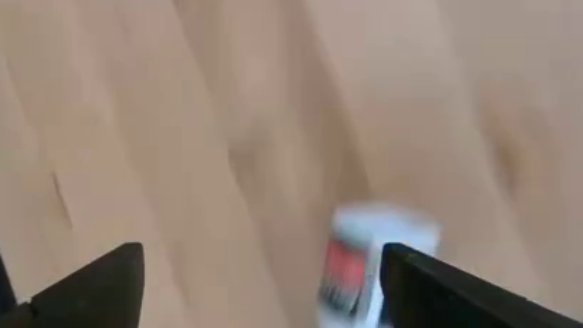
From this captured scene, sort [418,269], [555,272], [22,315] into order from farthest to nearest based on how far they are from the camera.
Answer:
1. [555,272]
2. [418,269]
3. [22,315]

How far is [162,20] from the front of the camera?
19.5 cm

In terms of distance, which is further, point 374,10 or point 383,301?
point 374,10

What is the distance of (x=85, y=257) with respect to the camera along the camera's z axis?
0.217m

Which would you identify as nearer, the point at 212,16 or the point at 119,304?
the point at 119,304

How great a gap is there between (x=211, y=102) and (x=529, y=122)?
0.377 ft

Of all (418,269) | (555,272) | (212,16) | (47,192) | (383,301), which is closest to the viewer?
(418,269)

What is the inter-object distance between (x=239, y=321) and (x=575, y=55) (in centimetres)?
15.6

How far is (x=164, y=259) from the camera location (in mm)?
205

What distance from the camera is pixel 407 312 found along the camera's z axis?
97mm

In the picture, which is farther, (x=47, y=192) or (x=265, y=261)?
(x=47, y=192)

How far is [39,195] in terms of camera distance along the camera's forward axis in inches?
8.70

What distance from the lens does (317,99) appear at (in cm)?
18.2

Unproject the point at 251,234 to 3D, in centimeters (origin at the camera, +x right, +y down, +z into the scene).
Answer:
(-1.7, 2.9, 19.3)

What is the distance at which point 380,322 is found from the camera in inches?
5.82

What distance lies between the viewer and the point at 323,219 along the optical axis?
0.185 meters

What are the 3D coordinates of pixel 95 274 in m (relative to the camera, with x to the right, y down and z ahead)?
(-0.036, 0.020, 0.081)

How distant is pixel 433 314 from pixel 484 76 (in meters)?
0.105

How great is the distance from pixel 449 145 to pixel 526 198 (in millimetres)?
30

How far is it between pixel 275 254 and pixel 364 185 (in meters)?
0.046

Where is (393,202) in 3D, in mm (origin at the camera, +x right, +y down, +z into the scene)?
(37, 14, 178)

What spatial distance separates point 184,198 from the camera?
0.200 m

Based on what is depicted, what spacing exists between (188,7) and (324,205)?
99 mm
